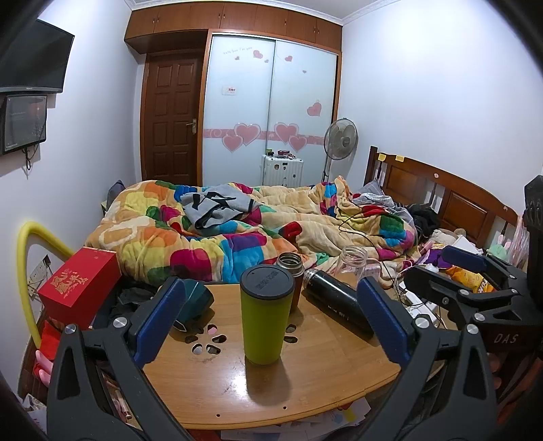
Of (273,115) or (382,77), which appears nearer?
(382,77)

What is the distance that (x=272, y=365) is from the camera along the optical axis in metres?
0.293

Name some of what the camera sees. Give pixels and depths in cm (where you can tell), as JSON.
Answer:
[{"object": "round wooden table", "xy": [221, 389], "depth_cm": 23.8}, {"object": "lime-green cup", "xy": [266, 315], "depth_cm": 22.7}, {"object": "red box", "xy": [78, 288]}]

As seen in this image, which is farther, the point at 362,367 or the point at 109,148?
the point at 109,148

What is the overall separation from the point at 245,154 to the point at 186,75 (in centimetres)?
145.0

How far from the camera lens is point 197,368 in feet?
0.877

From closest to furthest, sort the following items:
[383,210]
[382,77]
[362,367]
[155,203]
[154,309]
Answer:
[154,309] < [362,367] < [383,210] < [155,203] < [382,77]

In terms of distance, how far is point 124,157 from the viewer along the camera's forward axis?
203.2 centimetres

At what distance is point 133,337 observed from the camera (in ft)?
0.208

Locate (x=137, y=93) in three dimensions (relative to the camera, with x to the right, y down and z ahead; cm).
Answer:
(-179.7, -169.3, 199.4)

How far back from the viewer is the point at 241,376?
10.50 inches

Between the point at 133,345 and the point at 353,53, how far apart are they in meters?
2.701

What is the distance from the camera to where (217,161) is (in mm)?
2205

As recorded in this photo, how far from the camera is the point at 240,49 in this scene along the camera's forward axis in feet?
5.557

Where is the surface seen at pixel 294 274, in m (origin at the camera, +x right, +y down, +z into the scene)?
(0.042, 0.099, 0.368)

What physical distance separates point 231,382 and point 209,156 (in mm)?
2218

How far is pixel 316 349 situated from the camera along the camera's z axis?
0.326m

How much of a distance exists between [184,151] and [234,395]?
9.325ft
